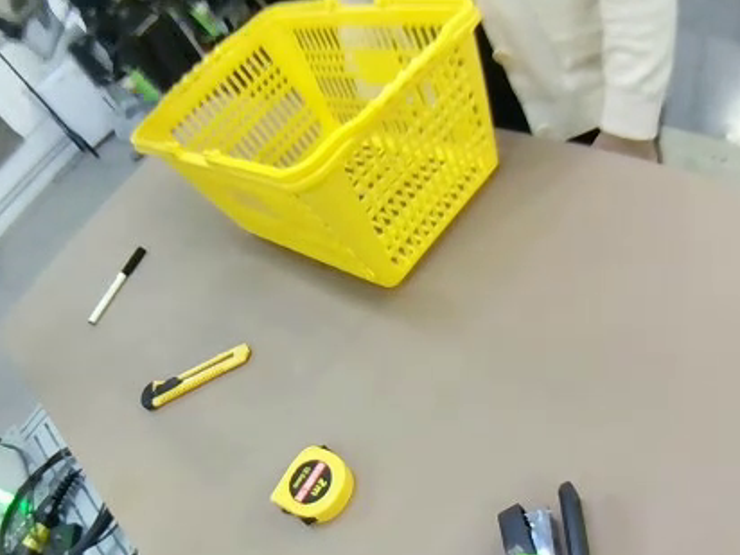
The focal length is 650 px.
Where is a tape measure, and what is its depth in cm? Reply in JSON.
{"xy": [313, 491], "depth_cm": 51.5}
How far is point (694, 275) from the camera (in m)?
0.464
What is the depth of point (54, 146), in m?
4.163
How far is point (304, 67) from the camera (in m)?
0.763
